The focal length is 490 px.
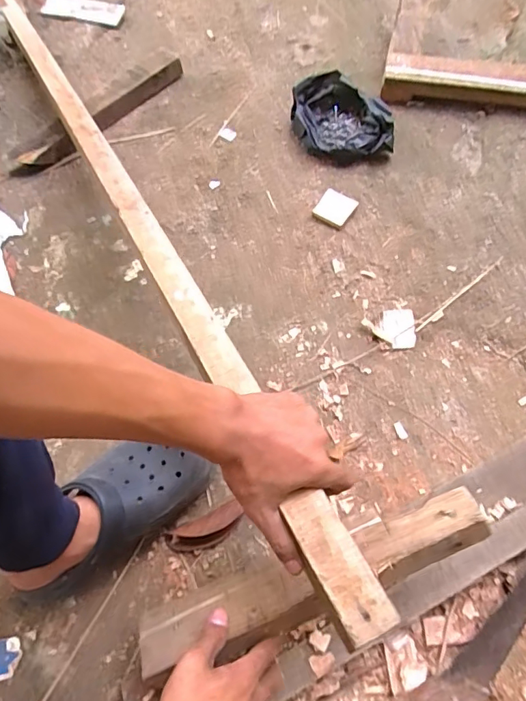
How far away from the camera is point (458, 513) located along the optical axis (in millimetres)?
437

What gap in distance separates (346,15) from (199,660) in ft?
4.00

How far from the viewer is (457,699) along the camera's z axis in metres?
0.49

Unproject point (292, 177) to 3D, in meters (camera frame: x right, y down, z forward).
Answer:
(0.053, -0.314, 0.882)

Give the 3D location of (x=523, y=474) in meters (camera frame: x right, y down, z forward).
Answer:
(0.310, 0.147, 0.579)

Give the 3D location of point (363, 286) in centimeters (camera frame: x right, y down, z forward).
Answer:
(15.8, -10.1, 76.9)

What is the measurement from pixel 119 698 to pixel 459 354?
2.008 feet

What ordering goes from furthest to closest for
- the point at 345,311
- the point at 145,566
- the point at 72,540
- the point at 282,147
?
the point at 282,147, the point at 345,311, the point at 145,566, the point at 72,540

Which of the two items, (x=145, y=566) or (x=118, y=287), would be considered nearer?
(x=145, y=566)

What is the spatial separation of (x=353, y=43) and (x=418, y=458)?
88.5 centimetres

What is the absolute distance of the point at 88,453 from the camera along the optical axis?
688 millimetres

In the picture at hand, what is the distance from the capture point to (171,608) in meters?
0.49

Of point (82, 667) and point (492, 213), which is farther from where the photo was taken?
point (492, 213)

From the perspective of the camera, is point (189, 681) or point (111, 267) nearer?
point (189, 681)

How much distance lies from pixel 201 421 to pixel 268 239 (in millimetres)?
547

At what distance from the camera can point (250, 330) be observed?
748 mm

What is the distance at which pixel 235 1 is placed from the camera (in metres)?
1.13

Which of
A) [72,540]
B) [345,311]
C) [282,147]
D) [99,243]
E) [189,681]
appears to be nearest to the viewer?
[189,681]

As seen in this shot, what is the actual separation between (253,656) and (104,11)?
130.8cm

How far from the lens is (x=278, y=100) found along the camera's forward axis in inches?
37.87

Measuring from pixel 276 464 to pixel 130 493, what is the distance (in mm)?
275

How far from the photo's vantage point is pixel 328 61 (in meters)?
1.03

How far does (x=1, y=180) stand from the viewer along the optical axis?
0.92 metres
